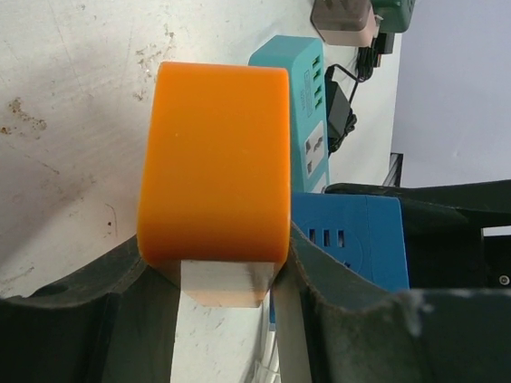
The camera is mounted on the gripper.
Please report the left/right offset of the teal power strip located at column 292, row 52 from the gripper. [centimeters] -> right: 4 cm
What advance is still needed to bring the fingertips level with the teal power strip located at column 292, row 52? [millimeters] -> 128 mm
